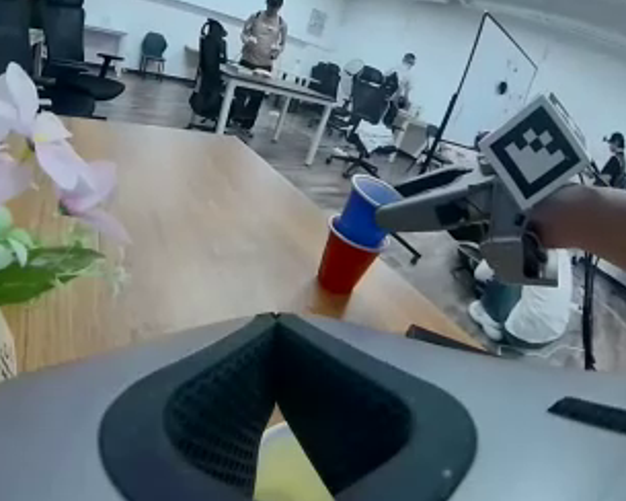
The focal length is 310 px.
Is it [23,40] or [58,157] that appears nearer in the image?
[58,157]

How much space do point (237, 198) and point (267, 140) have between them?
325.3 cm

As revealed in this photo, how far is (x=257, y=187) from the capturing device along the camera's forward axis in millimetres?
556

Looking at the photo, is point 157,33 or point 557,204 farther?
point 157,33

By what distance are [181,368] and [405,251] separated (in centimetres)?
241.2

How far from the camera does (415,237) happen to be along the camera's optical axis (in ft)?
8.67

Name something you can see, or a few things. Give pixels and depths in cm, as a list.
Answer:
- red cup (345,259): 36.1 cm

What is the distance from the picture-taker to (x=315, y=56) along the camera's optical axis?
5.36 m

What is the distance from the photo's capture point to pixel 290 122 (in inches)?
178.31

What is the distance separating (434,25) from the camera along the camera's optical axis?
4.34 metres

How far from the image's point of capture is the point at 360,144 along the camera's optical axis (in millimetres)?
3263

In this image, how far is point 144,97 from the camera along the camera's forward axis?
11.133ft

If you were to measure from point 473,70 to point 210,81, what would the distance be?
2.04 m

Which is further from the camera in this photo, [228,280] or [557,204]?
[228,280]

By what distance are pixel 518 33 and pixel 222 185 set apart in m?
5.63

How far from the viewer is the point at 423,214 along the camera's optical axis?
27.9 centimetres

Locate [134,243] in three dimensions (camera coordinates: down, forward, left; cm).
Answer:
(-0.1, 31.5, 19.7)

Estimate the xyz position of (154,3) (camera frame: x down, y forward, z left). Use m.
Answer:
(-3.912, 3.534, 2.525)
